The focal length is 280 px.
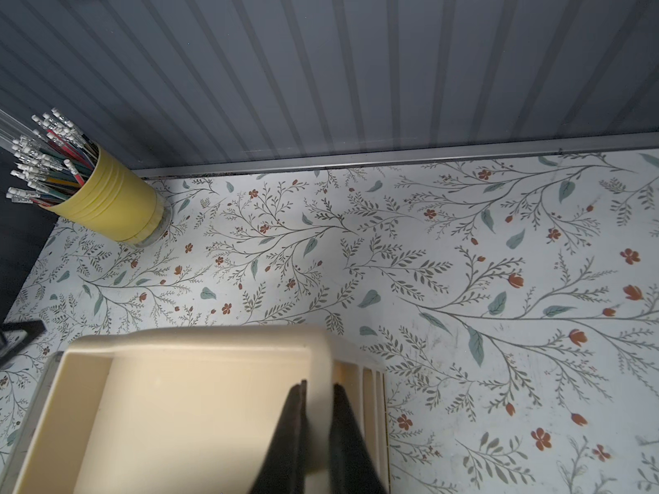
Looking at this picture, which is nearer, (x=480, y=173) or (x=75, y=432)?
(x=75, y=432)

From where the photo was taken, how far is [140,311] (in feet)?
1.496

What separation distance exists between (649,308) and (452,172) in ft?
0.812

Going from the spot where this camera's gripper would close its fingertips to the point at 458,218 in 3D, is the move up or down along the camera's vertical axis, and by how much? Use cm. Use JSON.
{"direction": "up", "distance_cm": 8.6}

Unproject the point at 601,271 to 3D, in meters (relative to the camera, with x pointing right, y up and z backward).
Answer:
(0.304, -0.025, -0.321)

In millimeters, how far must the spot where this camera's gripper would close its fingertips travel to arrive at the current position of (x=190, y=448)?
76

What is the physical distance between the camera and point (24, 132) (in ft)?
1.815

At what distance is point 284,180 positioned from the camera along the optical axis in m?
0.486

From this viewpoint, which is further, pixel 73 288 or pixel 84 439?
pixel 73 288

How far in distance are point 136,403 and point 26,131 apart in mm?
745

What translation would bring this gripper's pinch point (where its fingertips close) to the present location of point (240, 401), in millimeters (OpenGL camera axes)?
(-38, -16, -30)

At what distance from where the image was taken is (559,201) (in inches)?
14.11

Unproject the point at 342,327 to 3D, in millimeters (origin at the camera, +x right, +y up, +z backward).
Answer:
(16, -99, -368)

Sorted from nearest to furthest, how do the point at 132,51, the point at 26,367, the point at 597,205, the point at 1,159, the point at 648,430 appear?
the point at 648,430
the point at 597,205
the point at 132,51
the point at 26,367
the point at 1,159

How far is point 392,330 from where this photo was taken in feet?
1.150

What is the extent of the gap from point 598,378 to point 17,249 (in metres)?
0.985

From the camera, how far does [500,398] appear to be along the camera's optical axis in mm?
300

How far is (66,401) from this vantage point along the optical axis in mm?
129

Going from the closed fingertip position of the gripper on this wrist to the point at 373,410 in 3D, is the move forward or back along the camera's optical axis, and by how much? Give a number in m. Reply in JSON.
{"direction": "forward", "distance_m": 0.038}

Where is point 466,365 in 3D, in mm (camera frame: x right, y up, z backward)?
(153, -124, -318)

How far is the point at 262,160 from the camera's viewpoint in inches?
20.45

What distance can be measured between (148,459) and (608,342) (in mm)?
407

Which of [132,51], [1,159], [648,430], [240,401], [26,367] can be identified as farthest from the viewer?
[1,159]

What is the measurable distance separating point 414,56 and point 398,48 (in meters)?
0.021

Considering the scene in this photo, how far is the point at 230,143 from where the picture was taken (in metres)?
0.512

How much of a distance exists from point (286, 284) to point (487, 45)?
0.371 metres

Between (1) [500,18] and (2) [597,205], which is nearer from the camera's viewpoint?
(1) [500,18]
